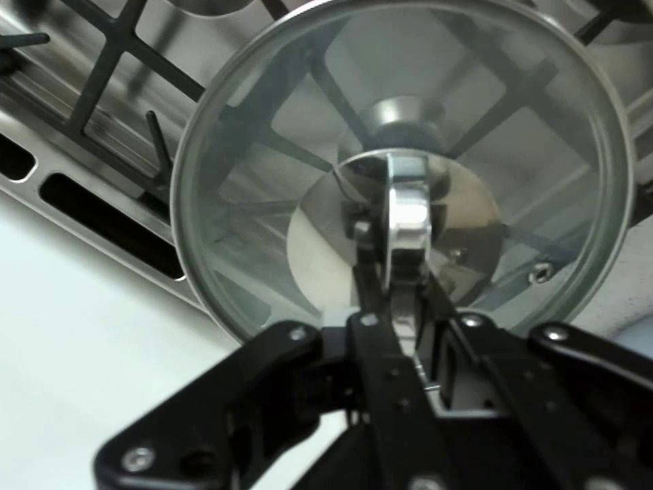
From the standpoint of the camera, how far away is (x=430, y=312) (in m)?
0.14

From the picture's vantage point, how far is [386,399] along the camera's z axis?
9.1 cm

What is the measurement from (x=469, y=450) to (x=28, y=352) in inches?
18.09

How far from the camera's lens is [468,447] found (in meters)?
0.09

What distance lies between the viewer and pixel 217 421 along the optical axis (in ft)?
0.29

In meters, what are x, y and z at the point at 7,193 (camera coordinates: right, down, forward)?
(-0.259, -0.042, 0.392)

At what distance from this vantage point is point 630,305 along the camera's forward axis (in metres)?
0.49

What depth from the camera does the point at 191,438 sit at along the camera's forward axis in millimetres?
86

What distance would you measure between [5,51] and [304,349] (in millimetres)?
403

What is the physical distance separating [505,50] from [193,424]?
154mm

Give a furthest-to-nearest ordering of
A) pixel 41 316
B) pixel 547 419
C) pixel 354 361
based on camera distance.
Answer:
pixel 41 316 → pixel 354 361 → pixel 547 419

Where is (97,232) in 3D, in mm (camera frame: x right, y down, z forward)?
(-194, -11, 412)

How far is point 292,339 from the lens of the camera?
0.380ft

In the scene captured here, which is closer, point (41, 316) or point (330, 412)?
point (330, 412)

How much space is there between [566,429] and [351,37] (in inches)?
5.46

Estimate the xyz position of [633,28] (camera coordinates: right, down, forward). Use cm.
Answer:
(20.6, -14.6, 35.0)

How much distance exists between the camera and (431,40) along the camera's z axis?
6.80 inches

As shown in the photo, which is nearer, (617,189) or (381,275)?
(381,275)

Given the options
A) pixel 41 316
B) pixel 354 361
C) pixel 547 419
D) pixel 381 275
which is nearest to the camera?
pixel 547 419

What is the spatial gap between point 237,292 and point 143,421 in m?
0.12

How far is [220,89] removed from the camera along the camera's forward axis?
0.573 feet

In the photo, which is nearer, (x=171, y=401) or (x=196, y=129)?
(x=171, y=401)

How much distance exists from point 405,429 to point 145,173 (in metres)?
0.38
